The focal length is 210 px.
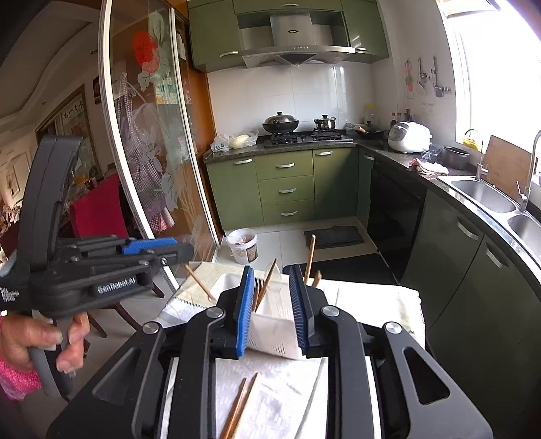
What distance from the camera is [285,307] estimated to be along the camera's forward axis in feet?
0.98

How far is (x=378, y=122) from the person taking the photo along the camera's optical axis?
1714mm

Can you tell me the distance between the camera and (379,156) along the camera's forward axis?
1190 mm

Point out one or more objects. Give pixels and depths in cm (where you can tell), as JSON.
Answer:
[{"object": "white slotted utensil basket", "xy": [274, 333], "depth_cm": 26.5}, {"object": "glass sliding door", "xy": [149, 152]}, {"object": "red chair", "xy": [98, 216], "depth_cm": 78.5}]

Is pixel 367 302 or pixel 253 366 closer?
pixel 253 366

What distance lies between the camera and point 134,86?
2.164 feet

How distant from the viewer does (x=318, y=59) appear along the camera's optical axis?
145.6 centimetres

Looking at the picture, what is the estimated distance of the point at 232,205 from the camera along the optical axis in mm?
1825

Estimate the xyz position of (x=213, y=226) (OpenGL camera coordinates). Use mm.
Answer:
(-479, -30, -1769)

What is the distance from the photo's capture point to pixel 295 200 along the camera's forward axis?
1.80m

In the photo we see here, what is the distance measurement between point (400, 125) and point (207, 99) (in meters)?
1.74

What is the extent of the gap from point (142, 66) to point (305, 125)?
5.337 feet

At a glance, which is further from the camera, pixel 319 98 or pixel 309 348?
pixel 319 98

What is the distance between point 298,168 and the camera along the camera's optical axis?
163.7 cm

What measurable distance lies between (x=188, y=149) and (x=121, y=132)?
2.436 ft

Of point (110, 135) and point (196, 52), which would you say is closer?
point (110, 135)

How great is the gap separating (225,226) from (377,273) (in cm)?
138.2

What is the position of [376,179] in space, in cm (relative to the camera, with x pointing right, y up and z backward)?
(75.9, 30.3, -130.3)
